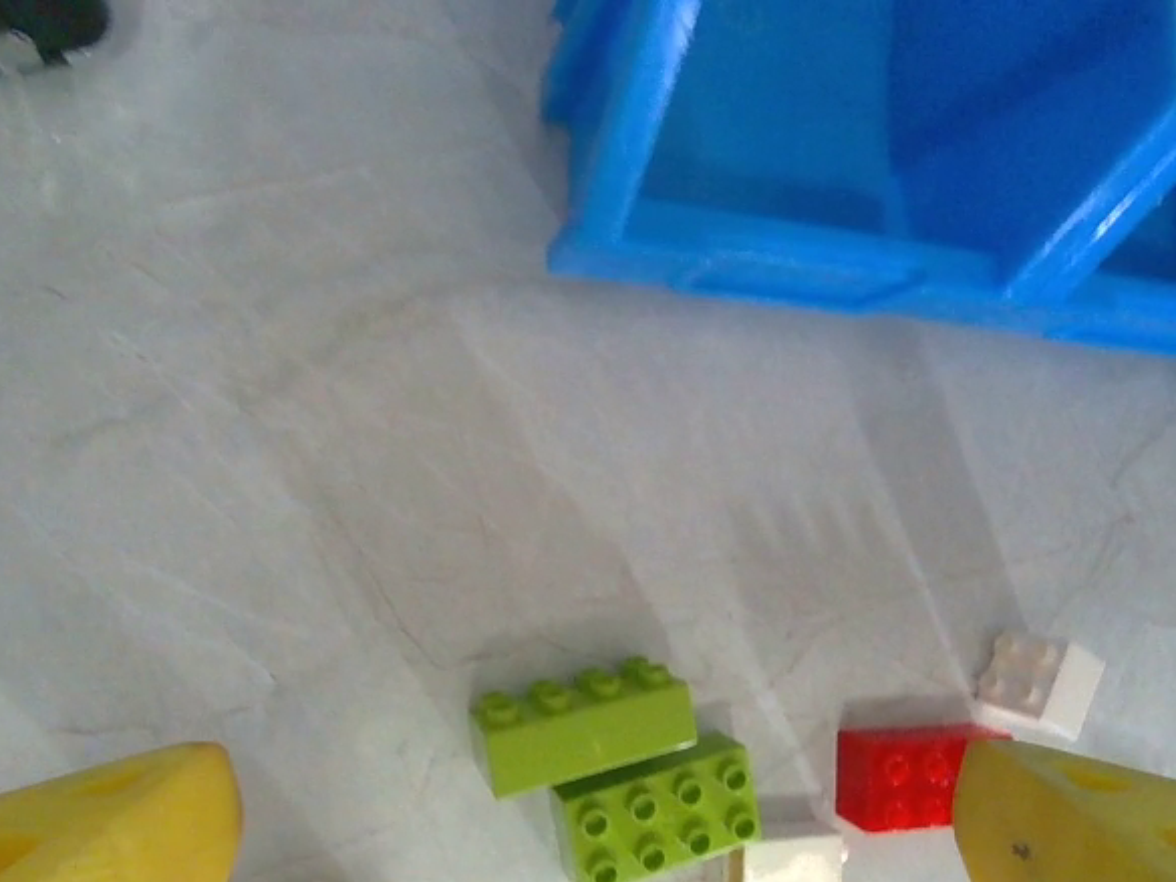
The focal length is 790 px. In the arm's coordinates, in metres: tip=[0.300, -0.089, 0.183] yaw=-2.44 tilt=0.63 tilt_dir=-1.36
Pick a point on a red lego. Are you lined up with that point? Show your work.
Red lego: at (913, 776)
Going straight down, the gripper lands at: (422, 645)
Offset right in the picture ≈ 0.167 m
Offset up in the picture ≈ -0.051 m
Picture right, in the arm's axes = (cos(yaw), sin(yaw)) = (cos(-2.44), sin(-2.44)) = (-0.764, -0.645)
Picture up, in the arm's axes = (-sin(yaw), cos(yaw)) = (0.645, -0.764)
Move = offset right · picture right + offset up · picture up = 0.167 · (-0.764, -0.645) + (-0.051) · (0.645, -0.764) = (-0.160, -0.069) m
Goal = tip + move = (0.300, -0.089) + (-0.160, -0.069) = (0.140, -0.158) m
Distance to move = √((-0.160)² + (-0.069)²) = 0.174 m
Lined up (within 0.02 m)? 0.174 ≥ 0.02, so no
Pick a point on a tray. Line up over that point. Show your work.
Tray: at (762, 252)
Going straight down, the gripper lands at: (422, 645)
Offset right in the picture ≈ 0.087 m
Offset up in the picture ≈ 0.114 m
Picture right, in the arm's axes = (cos(yaw), sin(yaw)) = (cos(-2.44), sin(-2.44)) = (-0.764, -0.645)
Picture up, in the arm's axes = (-sin(yaw), cos(yaw)) = (0.645, -0.764)
Move = offset right · picture right + offset up · picture up = 0.087 · (-0.764, -0.645) + 0.114 · (0.645, -0.764) = (0.007, -0.143) m
Goal = tip + move = (0.300, -0.089) + (0.007, -0.143) = (0.307, -0.232) m
Distance to move = √(0.007² + (-0.143)²) = 0.143 m
Lined up to begin with (within 0.02 m)? 0.143 ≥ 0.02, so no
